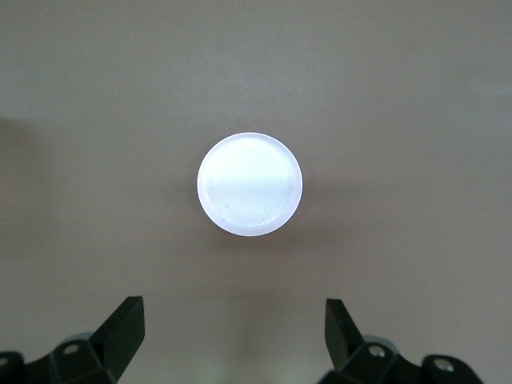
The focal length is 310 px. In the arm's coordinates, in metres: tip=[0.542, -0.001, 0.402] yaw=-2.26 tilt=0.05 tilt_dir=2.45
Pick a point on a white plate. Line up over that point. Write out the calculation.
White plate: at (250, 178)
Where the gripper would land: (249, 189)
Gap right in the image ≈ 0.001 m
Gap up in the image ≈ 0.021 m
Image right, in the arm's axes = (cos(yaw), sin(yaw)) = (cos(-2.26), sin(-2.26)) = (-0.636, -0.772)
Image up, in the arm's axes = (-sin(yaw), cos(yaw)) = (0.772, -0.636)
Move = gap right × image right + gap up × image up = 0.001 × (-0.636, -0.772) + 0.021 × (0.772, -0.636) = (0.016, -0.014) m
New position = tip + move = (0.542, -0.001) + (0.016, -0.014) = (0.558, -0.015) m
Distance to move = √(0.016² + (-0.014)²) = 0.021 m
Lined up before the move (within 0.02 m)? 0.021 ≥ 0.02, so no
